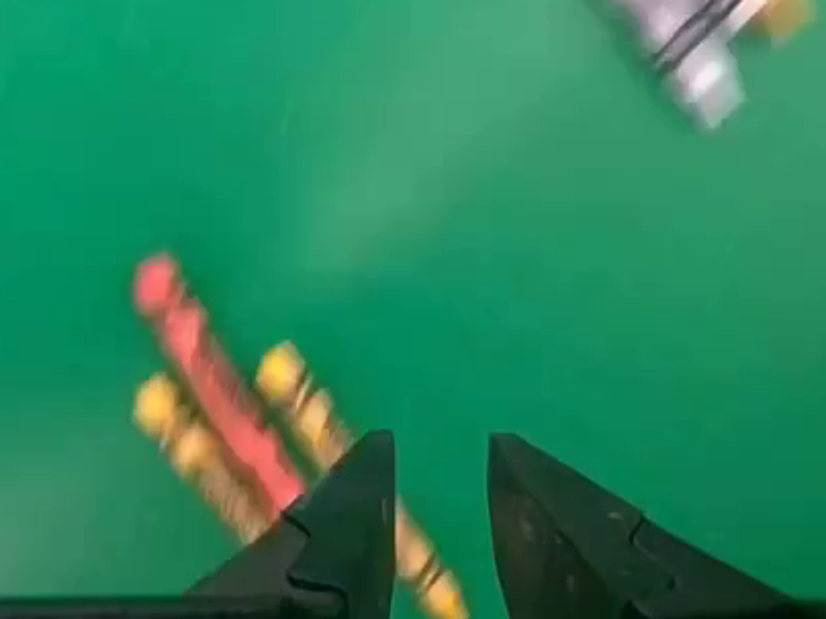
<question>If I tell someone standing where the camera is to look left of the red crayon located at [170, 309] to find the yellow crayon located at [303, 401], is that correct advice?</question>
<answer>no</answer>
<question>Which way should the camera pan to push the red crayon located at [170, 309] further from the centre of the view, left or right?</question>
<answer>right</answer>
